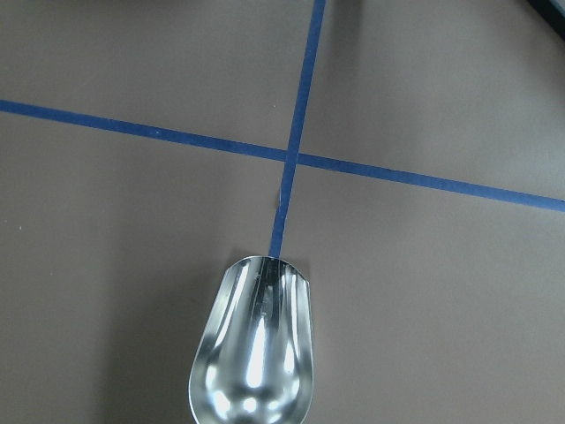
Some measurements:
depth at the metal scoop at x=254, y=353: 13.0 inches
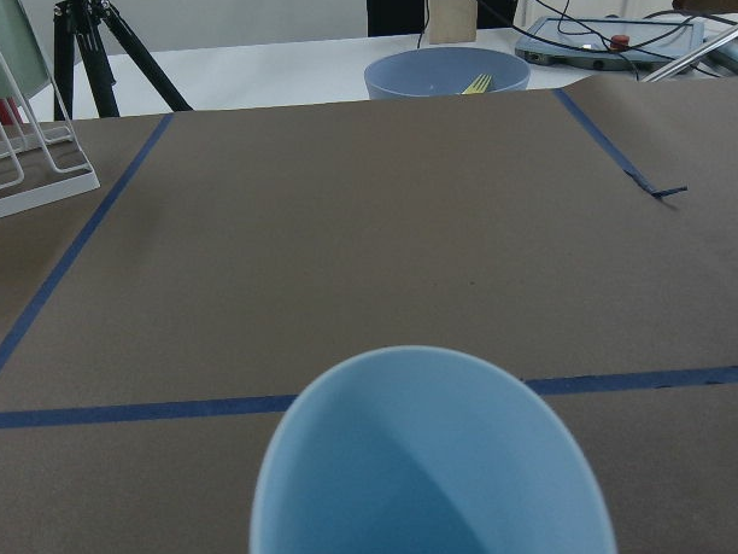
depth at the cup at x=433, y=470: 5.7 inches
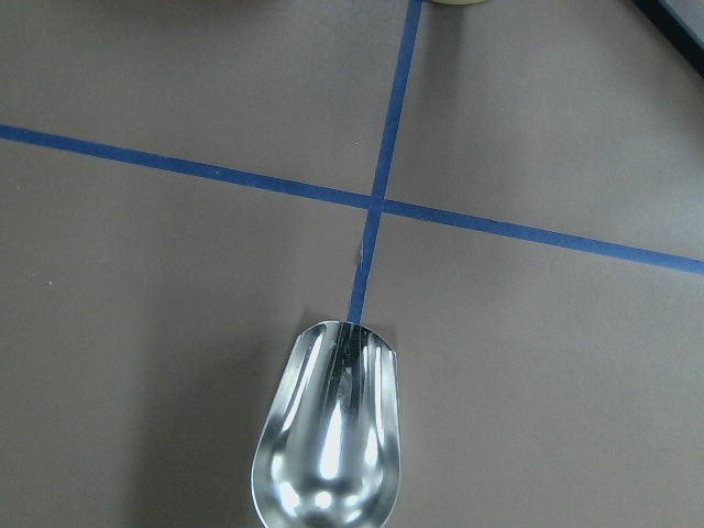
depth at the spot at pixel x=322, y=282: 14.7 inches
